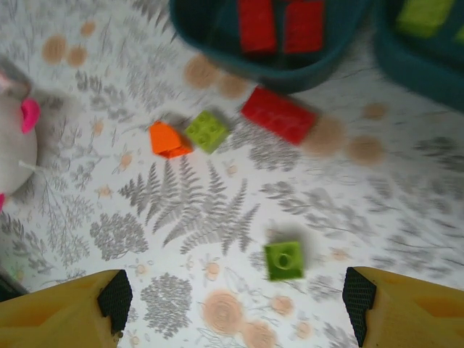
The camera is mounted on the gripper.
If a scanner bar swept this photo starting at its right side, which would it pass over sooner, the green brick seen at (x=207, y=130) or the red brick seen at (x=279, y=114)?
the red brick
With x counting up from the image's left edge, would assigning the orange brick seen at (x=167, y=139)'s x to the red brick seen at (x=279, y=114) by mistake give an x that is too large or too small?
too small
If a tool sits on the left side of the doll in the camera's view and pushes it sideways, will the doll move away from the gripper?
no
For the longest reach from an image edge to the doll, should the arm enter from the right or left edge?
right
